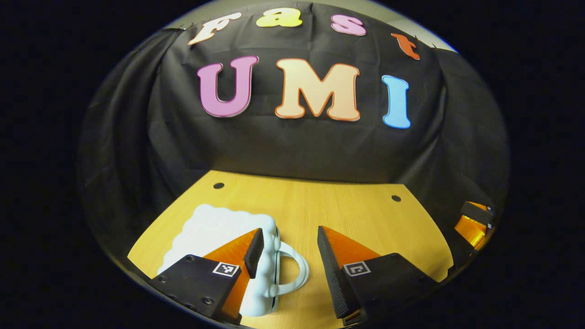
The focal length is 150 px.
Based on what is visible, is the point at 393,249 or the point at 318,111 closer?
the point at 393,249

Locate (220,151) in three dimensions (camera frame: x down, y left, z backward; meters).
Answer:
(-0.071, 0.334, -0.621)

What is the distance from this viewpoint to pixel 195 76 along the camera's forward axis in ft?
1.358

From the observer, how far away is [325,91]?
0.463 meters

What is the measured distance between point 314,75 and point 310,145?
31.4cm

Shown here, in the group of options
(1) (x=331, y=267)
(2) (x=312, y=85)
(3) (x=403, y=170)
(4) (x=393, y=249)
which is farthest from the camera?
(3) (x=403, y=170)

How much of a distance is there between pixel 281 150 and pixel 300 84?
1.019 feet

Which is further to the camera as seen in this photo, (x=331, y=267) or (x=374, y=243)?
(x=374, y=243)

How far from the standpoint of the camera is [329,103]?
48.6 cm

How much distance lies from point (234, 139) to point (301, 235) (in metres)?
0.496

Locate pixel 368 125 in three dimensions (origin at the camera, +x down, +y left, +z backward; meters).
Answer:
(-0.181, -0.305, -0.517)

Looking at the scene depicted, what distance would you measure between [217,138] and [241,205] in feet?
1.193

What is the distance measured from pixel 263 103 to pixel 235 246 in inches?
21.07

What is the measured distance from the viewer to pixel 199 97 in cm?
47.3

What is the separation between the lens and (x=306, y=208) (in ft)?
1.430

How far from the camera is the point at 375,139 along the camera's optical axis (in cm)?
54.2

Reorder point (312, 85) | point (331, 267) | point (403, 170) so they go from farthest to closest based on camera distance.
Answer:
point (403, 170) → point (312, 85) → point (331, 267)

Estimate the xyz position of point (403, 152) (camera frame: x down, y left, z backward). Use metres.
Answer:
(-0.070, -0.532, -0.554)

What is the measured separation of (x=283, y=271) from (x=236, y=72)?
70.6cm

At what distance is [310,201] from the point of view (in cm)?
47.1

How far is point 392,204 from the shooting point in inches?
16.86

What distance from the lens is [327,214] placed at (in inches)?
15.98

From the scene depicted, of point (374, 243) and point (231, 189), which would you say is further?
point (231, 189)
